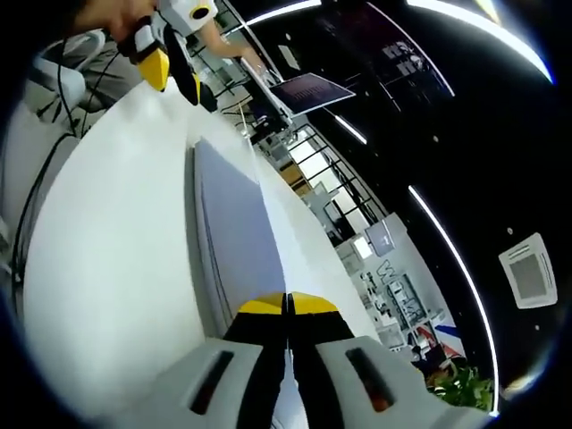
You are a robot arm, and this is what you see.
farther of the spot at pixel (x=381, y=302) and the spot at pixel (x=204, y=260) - the spot at pixel (x=381, y=302)
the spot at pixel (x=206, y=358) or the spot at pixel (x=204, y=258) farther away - the spot at pixel (x=204, y=258)
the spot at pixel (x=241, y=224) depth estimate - 191 mm
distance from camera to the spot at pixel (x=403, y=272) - 4188 mm
